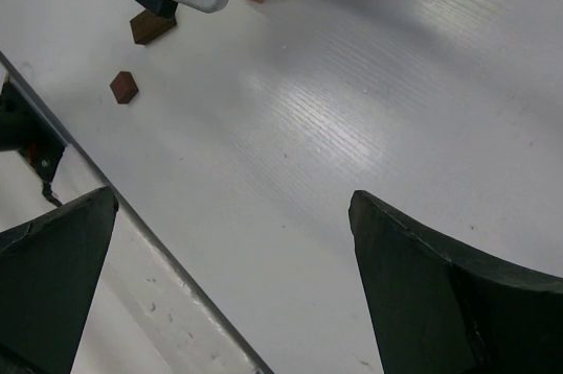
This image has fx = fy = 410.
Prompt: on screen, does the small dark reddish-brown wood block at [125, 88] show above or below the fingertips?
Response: above

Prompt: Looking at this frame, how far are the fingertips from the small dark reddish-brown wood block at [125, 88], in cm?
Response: 38.5

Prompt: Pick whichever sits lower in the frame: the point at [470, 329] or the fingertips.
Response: the point at [470, 329]

